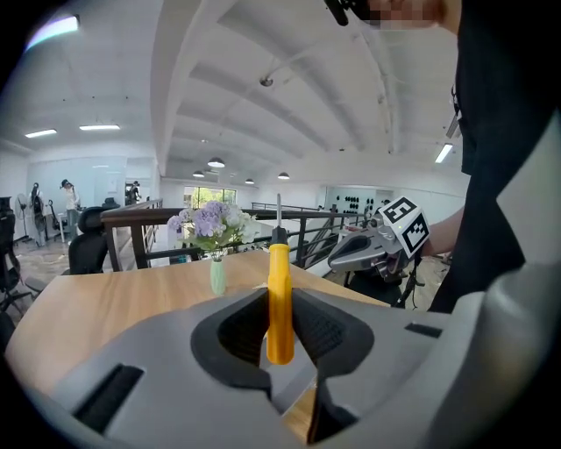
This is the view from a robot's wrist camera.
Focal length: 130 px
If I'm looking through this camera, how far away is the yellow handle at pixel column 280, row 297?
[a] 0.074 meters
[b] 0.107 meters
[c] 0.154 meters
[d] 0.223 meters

[b]

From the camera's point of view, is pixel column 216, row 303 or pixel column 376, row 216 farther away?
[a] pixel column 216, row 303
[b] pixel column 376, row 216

[b]

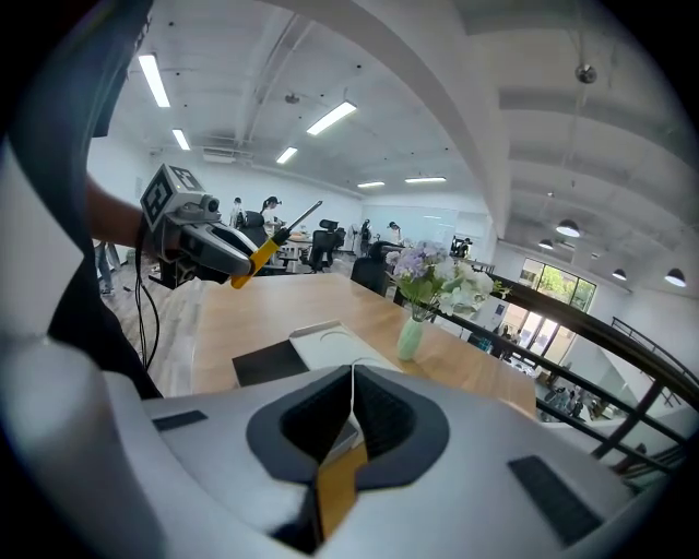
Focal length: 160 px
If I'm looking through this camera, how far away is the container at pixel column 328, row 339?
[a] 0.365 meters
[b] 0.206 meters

[a]

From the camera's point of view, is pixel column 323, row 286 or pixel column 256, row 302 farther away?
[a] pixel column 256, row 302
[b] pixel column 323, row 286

[b]

